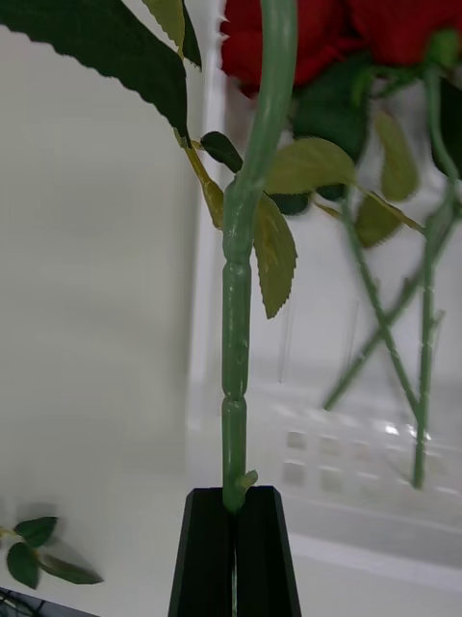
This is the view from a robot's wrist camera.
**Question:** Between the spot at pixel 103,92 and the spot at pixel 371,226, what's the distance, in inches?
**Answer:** Approximately 9.4 inches

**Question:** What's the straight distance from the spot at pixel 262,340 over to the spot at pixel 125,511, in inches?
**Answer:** Approximately 9.0 inches

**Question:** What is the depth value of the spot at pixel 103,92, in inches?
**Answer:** Approximately 12.0 inches

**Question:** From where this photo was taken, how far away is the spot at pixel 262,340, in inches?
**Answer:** Approximately 11.9 inches

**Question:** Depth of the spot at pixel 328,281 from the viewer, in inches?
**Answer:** Approximately 11.2 inches

